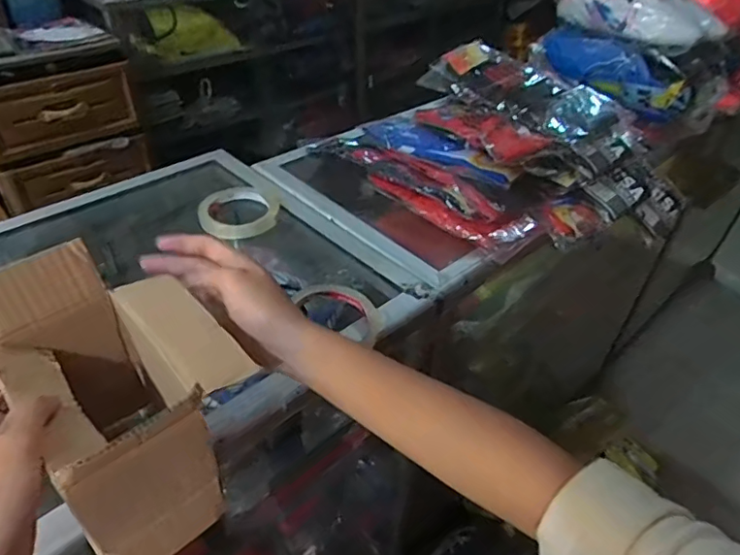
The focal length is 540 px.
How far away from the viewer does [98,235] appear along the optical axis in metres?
0.773

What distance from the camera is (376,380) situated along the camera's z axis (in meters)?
0.375

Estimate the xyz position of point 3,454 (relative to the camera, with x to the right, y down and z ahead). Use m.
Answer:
(-0.185, 0.089, 0.274)

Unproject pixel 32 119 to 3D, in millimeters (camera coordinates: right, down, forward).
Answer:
(-894, -418, 1443)

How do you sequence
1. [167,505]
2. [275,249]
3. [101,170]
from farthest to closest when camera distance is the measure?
[101,170] > [275,249] > [167,505]

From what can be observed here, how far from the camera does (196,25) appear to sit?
1885 mm

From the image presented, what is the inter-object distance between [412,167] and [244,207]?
0.230 m

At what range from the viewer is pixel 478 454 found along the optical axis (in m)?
0.372

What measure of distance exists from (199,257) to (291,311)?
104mm

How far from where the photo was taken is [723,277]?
7.181 ft

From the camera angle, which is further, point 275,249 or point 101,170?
point 101,170

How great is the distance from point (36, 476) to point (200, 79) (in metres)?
1.822

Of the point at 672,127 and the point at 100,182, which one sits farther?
the point at 100,182

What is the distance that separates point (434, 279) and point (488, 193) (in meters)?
0.149

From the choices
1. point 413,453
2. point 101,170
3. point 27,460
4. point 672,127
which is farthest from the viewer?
point 101,170

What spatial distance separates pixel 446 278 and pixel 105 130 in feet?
4.384

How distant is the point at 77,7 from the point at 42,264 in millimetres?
1623

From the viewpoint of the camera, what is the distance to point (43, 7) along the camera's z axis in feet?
5.085

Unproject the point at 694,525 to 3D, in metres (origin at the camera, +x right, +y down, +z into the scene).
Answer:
(0.181, 0.138, 0.303)

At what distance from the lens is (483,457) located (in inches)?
14.64

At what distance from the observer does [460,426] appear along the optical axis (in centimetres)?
37.4

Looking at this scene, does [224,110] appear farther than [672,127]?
Yes

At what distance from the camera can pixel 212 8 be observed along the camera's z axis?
1.908m
